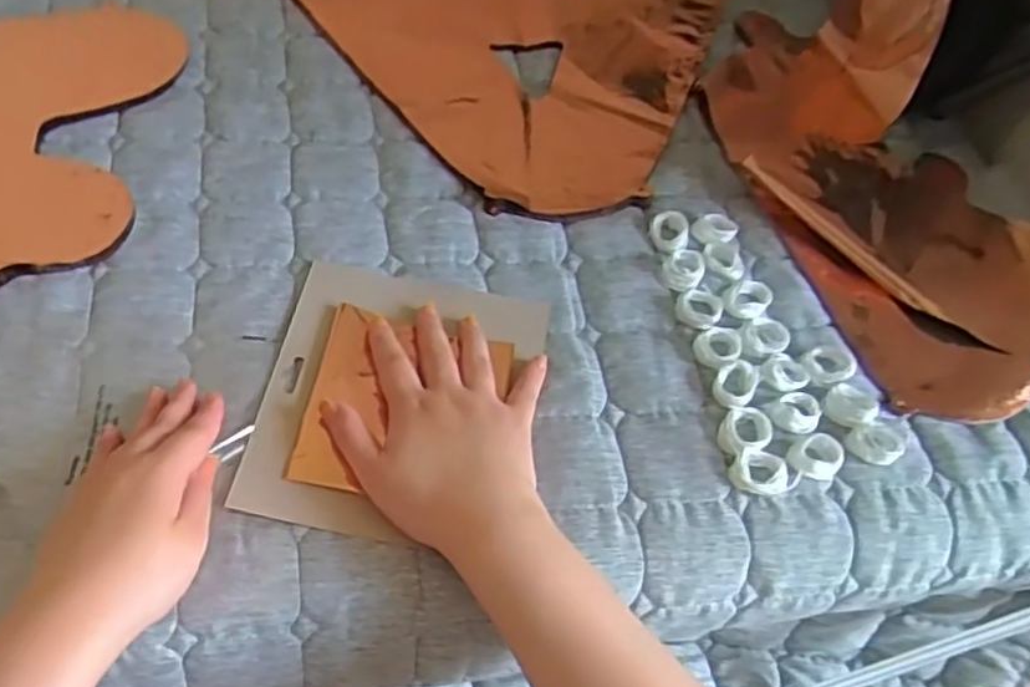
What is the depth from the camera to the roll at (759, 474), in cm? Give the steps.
Edge pixels: (727, 475), (791, 475)
Real size across the line of sight ~ 3.8 cm
Size in pixels = 791 - 727 = 64 px
Focal length ~ 780 px
Depth = focal length * real size / size in pixels = 780 * 3.8 / 64 = 46.3 cm
